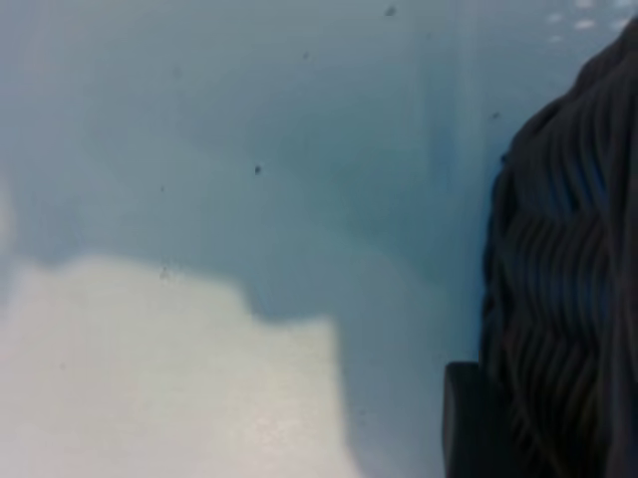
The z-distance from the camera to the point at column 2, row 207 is 10.6 centimeters.
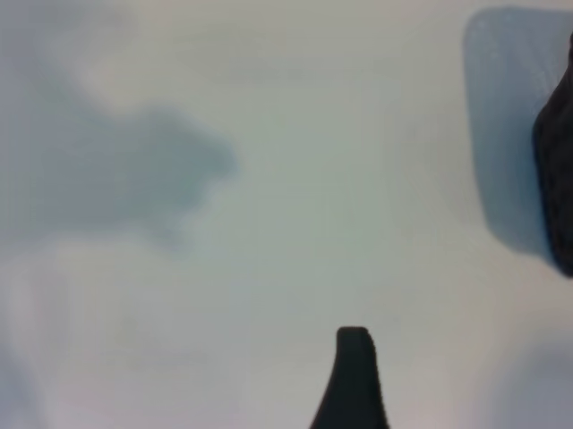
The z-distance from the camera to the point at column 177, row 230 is 28.5 centimeters.
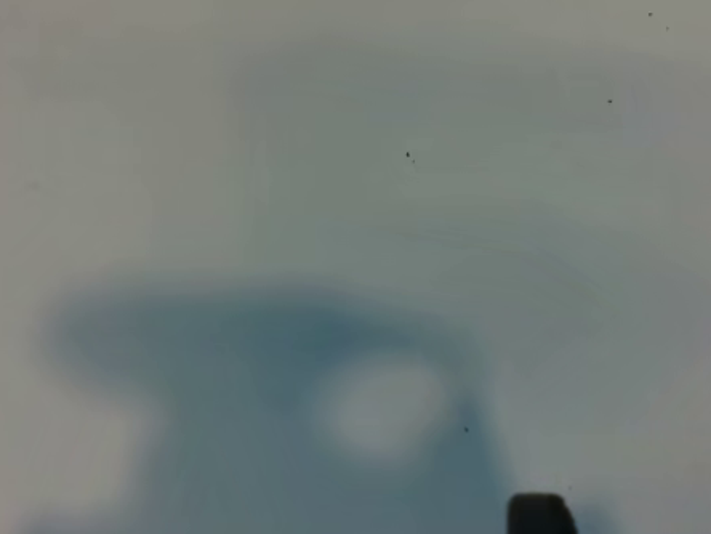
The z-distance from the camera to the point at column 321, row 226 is 28.3 centimeters.
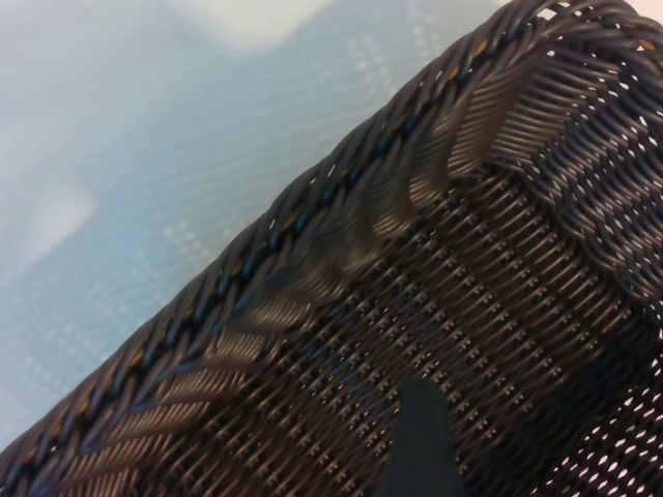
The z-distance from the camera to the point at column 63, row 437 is 12.1 centimeters.
